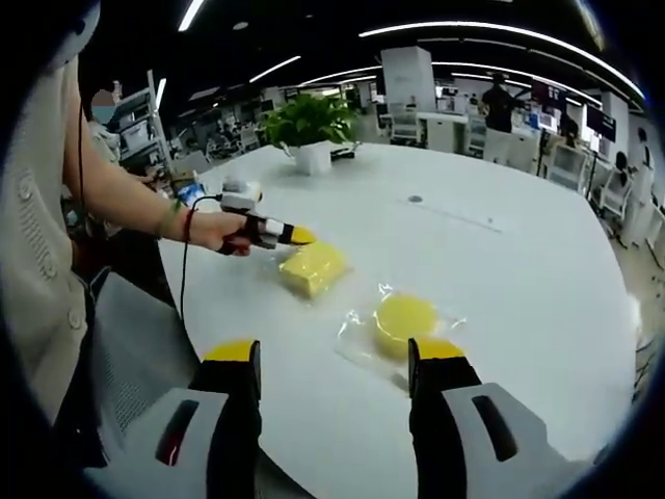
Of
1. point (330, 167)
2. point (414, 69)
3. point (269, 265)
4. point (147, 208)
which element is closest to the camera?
point (147, 208)

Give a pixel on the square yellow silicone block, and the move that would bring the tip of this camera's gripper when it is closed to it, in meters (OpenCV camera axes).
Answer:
(311, 267), offset (-0.047, -0.021, 0.216)

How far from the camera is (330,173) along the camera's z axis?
0.827 m

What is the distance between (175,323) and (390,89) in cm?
584.4

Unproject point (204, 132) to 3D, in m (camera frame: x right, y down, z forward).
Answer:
(-3.469, -3.043, 4.569)

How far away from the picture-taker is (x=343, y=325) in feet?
0.970

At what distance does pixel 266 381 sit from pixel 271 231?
0.240m

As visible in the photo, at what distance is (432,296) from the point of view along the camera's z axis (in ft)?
1.005

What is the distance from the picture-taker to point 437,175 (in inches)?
26.93

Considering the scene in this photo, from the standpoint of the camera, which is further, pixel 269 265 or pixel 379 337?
pixel 269 265

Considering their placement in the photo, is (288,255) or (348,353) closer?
(348,353)

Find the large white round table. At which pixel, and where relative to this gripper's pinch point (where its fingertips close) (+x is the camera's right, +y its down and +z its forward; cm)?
(520, 271), offset (33.3, -0.8, 16.7)

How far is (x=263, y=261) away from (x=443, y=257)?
0.356 meters

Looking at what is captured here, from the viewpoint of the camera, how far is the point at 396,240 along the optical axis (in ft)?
1.409

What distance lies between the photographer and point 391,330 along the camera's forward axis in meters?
0.238

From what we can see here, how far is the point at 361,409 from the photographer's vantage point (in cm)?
19.6

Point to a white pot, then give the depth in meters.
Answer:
[313, 160], 0.793 meters

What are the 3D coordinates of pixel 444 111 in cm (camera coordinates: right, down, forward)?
(271.3, -329.4, 415.2)

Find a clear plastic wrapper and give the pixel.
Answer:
(403, 318)

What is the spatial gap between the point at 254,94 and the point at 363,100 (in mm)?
2960

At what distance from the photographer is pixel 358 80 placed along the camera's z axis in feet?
14.657
